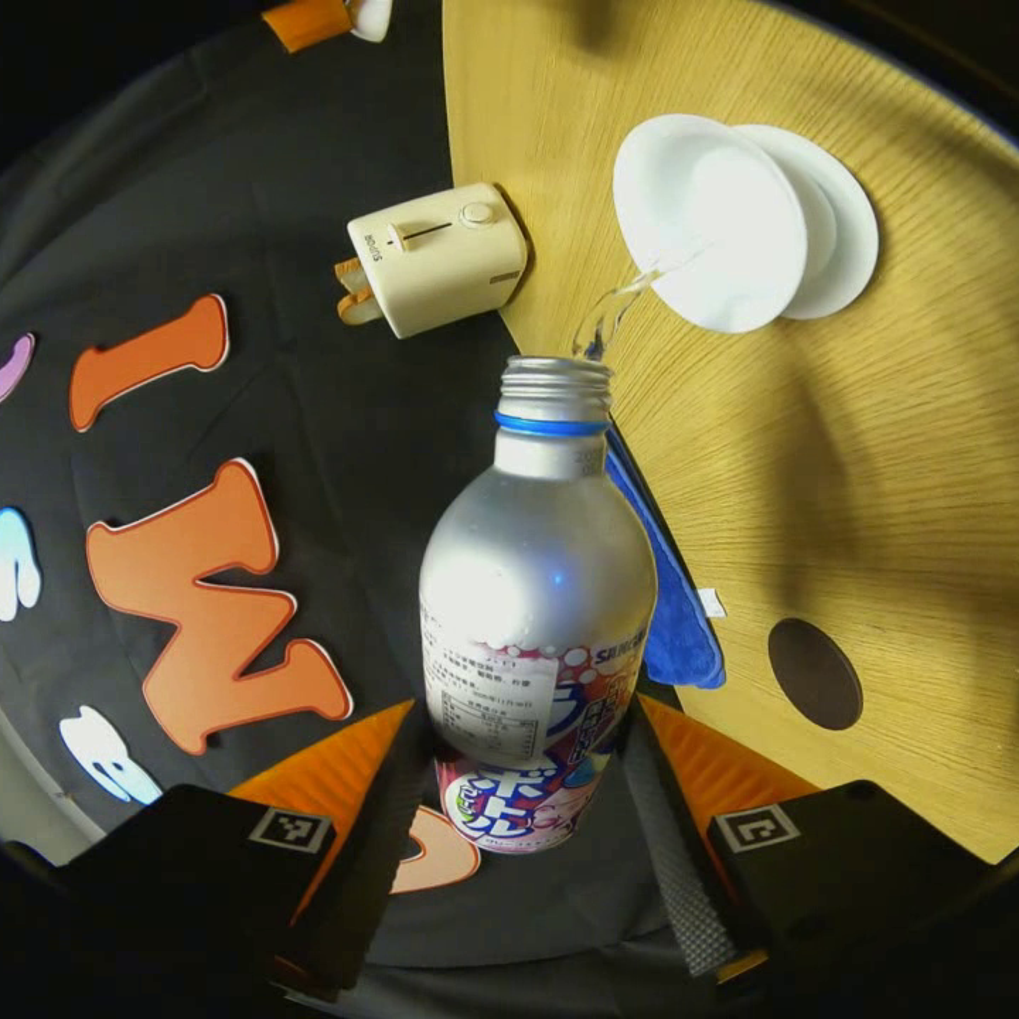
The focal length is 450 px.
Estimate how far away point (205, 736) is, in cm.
45.0
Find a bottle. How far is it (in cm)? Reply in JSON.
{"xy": [539, 563], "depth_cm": 8.8}
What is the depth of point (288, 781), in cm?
7.9
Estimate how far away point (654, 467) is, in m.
0.372
